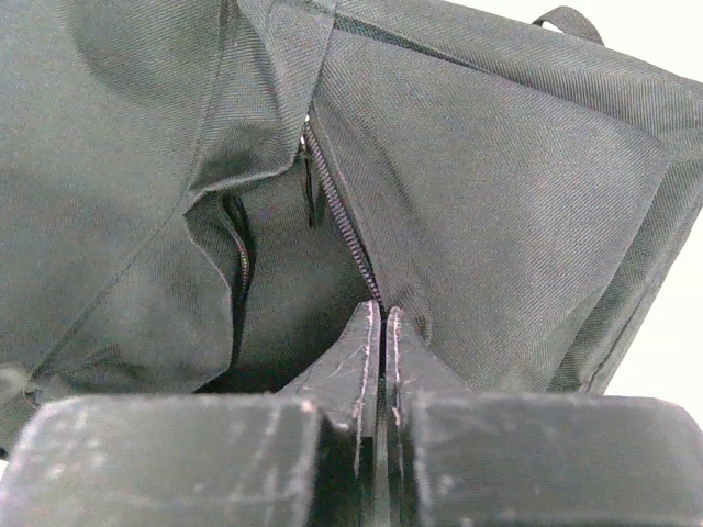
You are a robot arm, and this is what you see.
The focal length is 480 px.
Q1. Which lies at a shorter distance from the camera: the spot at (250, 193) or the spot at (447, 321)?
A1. Comparing how far the spot at (250, 193) and the spot at (447, 321) are from the camera, the nearer is the spot at (447, 321).

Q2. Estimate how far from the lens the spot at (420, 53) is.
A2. The spot at (420, 53) has a depth from the camera of 17.7 centimetres.

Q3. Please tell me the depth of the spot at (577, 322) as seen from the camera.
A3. The range from the camera to the spot at (577, 322) is 19.5 centimetres.

